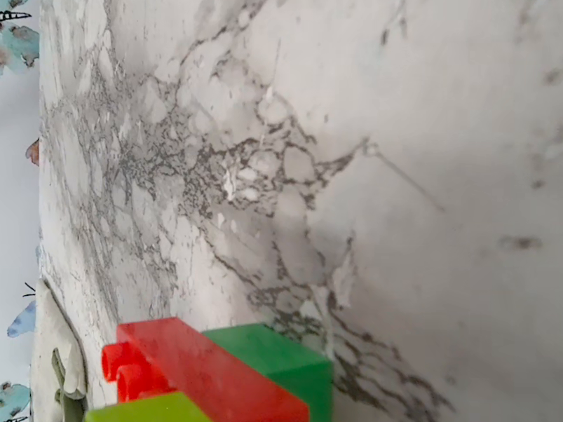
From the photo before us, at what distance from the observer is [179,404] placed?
3.31 inches

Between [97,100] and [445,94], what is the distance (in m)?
0.245

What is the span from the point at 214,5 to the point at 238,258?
7.7cm

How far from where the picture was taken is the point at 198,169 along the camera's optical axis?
0.547ft

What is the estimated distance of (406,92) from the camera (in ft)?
0.312

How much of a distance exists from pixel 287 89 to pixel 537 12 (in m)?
0.059

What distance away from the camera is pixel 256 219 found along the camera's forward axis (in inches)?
5.40

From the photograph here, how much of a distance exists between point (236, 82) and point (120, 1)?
0.440 ft

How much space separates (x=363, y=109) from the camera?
0.104 meters

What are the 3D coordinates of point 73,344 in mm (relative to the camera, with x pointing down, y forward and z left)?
(100, 351, 166)

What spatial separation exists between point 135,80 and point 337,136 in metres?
0.143

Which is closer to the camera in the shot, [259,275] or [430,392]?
[430,392]

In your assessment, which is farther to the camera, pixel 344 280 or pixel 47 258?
pixel 47 258

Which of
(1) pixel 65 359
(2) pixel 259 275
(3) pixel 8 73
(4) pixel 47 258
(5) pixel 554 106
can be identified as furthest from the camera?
(3) pixel 8 73

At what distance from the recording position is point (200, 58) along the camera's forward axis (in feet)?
0.534

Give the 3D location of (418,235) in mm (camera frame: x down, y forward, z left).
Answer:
(4, 94, -24)

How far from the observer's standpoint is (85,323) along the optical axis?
32.5 centimetres

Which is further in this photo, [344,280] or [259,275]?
[259,275]

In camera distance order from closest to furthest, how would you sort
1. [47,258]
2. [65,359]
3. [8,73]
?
[65,359]
[47,258]
[8,73]

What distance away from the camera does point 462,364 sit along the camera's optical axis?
0.288ft

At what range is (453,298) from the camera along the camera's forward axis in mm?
89

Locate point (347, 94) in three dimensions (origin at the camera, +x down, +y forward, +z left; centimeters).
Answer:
(-2.3, 10.7, -1.3)

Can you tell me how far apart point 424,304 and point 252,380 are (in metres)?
0.036
